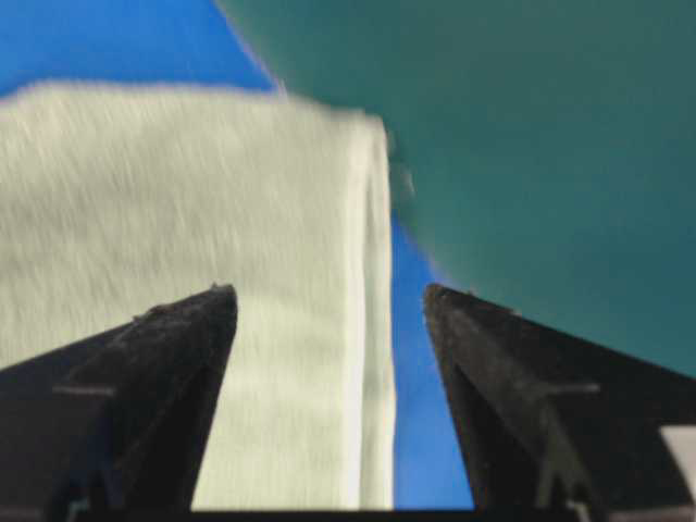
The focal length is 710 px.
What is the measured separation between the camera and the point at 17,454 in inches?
3.03

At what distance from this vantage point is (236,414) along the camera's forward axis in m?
0.27

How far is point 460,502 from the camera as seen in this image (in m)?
0.28

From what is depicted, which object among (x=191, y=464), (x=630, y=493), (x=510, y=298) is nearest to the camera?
(x=630, y=493)

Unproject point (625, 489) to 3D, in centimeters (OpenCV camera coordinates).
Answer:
(3.1, 2.4, 7.7)

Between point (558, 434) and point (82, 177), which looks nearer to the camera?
point (558, 434)

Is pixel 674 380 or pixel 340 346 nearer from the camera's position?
pixel 674 380

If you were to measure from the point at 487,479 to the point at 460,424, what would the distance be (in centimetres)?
1.7

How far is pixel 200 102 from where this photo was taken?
0.947 feet

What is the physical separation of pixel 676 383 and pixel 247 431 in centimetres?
19.8

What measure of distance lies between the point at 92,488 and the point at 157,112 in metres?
0.23

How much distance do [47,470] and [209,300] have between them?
2.35 inches

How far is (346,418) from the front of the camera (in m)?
0.27

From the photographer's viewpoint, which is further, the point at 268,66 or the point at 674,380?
the point at 268,66

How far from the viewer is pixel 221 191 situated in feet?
0.93

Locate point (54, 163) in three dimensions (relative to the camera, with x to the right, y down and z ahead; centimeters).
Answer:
(-11.1, -4.2, 27.2)

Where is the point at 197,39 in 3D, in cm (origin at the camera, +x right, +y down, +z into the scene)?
(-6.1, -9.7, 29.5)

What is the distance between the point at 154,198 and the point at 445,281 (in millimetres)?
122

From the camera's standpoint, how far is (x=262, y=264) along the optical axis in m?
0.28

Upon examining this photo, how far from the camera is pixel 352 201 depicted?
0.936 feet

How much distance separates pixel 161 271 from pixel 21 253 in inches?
2.02

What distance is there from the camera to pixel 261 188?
0.28 m

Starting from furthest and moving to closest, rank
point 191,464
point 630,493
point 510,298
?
point 510,298 > point 191,464 > point 630,493
